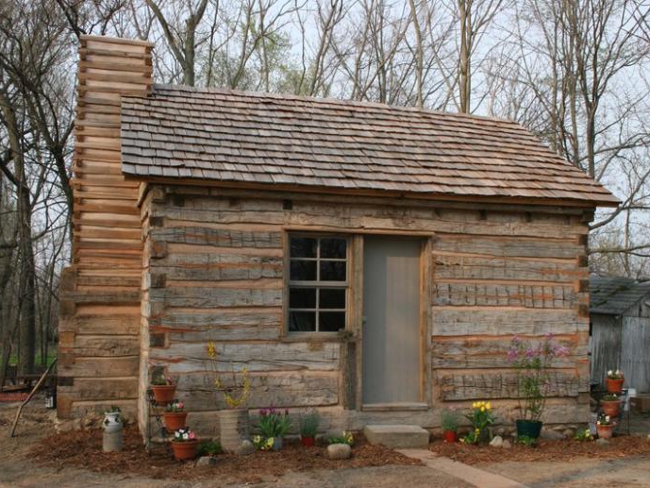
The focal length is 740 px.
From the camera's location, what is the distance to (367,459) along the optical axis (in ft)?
26.7

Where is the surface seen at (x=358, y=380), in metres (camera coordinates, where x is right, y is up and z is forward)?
(0.41, -1.68, 9.08)

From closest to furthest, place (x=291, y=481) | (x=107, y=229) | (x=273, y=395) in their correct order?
(x=291, y=481)
(x=273, y=395)
(x=107, y=229)

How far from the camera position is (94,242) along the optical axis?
34.5 ft

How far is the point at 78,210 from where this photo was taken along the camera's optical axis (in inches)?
415

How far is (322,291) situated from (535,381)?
304cm

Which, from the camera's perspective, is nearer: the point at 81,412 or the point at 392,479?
the point at 392,479

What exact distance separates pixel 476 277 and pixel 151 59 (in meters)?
5.95

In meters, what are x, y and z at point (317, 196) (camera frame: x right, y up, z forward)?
(-0.09, 0.58, 9.13)

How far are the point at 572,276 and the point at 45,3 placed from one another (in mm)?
12692

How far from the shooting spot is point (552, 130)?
20.4m

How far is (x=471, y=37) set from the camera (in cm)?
2287

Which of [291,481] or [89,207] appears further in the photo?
[89,207]

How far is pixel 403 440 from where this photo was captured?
8.78 metres

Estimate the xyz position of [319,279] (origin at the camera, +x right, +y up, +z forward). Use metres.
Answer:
(-0.07, -0.45, 9.20)

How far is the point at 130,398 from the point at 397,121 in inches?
227

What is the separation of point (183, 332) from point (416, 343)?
3.00 m

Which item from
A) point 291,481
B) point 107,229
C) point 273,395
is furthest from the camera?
point 107,229

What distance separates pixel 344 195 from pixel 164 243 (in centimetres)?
228

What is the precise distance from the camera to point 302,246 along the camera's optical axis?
924cm

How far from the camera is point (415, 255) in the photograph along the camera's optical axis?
9.63 meters

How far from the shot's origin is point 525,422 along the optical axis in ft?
30.4

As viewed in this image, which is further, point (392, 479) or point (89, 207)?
point (89, 207)
